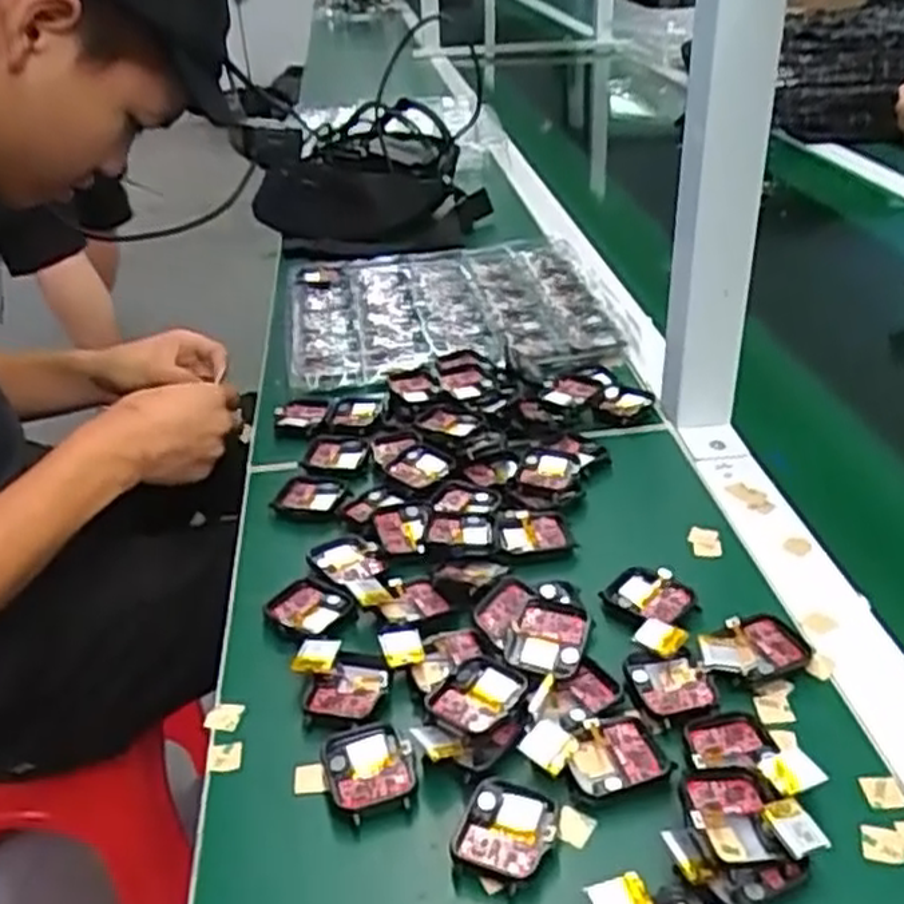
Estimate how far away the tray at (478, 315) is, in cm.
83.0
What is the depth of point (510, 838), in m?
0.374
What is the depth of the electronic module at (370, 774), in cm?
41.0
